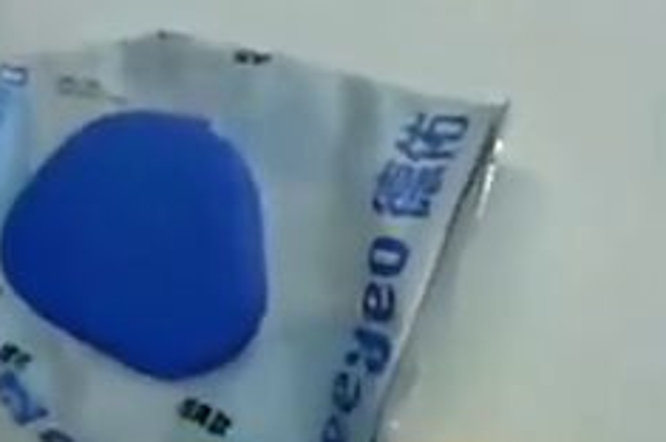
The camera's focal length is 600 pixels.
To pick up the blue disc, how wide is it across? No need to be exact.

0.07 m

